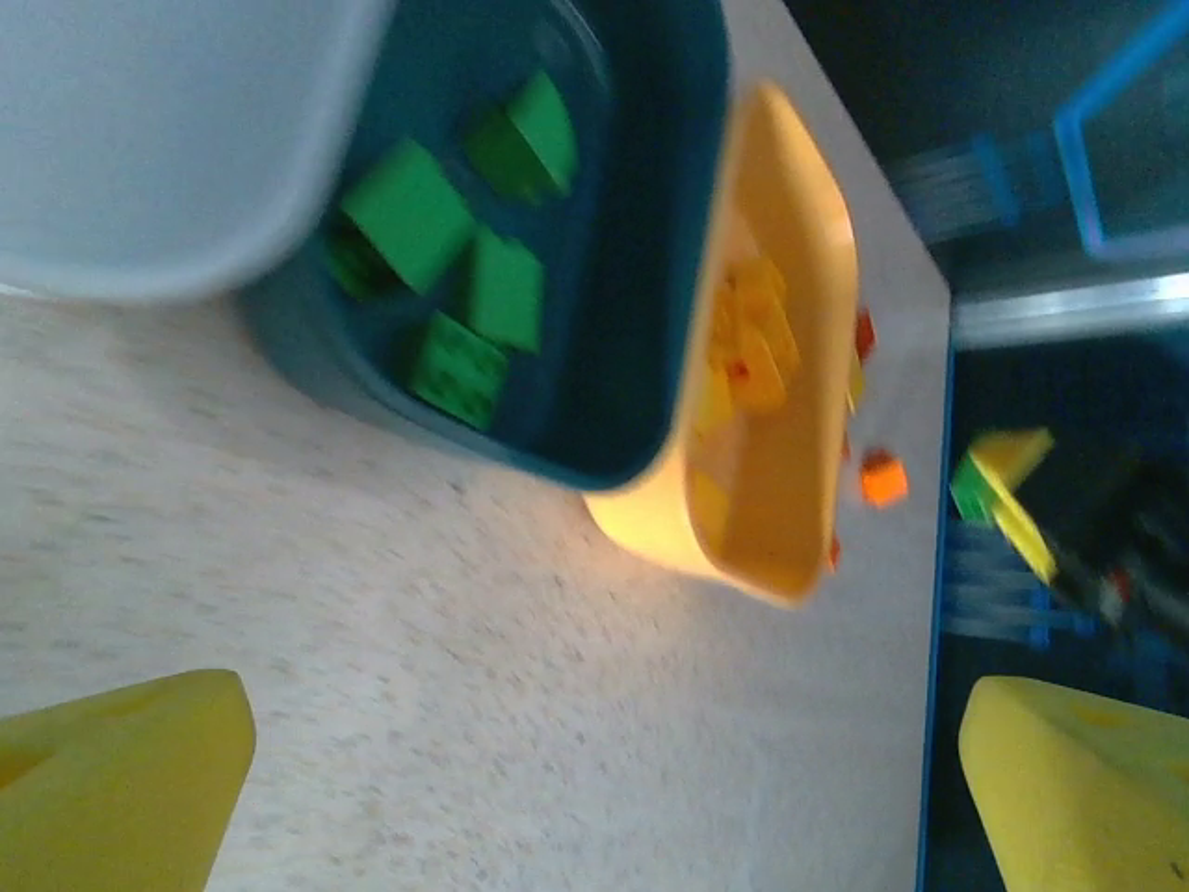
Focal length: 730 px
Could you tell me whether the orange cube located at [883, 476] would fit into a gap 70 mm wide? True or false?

true

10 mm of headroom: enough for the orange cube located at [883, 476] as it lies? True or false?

false

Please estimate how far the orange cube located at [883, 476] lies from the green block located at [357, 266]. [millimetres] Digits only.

488

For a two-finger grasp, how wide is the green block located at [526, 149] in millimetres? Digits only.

40

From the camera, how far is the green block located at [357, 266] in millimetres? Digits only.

235

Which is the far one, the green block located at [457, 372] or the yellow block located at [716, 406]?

yellow block

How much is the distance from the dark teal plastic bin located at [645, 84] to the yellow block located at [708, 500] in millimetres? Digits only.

216

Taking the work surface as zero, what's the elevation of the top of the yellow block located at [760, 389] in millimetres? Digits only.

45

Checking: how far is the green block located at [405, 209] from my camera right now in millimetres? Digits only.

227

